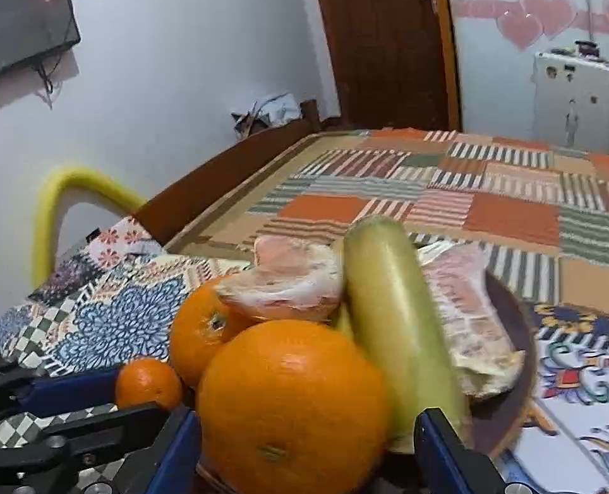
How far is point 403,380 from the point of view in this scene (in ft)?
0.419

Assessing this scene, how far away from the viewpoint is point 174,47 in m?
1.520

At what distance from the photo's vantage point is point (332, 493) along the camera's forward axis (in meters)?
0.105

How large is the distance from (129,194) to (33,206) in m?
0.391

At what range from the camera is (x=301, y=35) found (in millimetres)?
2413

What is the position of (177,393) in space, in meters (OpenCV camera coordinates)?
(-0.054, 0.060, 0.149)

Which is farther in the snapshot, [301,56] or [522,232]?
[301,56]

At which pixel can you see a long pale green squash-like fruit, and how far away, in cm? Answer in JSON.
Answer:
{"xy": [395, 318], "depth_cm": 14.7}

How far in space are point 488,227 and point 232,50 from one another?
5.632 ft

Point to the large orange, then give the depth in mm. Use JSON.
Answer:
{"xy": [292, 414], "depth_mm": 104}

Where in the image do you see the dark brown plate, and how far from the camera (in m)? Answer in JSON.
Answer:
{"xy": [510, 405], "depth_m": 0.136}

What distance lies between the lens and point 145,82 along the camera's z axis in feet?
4.659

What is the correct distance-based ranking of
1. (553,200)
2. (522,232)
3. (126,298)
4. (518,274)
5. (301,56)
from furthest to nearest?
(301,56)
(553,200)
(522,232)
(518,274)
(126,298)

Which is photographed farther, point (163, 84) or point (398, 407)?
point (163, 84)

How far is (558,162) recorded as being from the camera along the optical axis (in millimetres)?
877

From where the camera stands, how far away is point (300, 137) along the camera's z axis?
1.304 meters

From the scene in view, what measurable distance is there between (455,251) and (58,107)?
4.499ft

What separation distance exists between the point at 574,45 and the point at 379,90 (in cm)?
147.3

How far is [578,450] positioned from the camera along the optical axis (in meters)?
0.129

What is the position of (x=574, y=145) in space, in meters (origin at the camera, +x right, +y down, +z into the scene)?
(1.097, -0.477, 1.301)
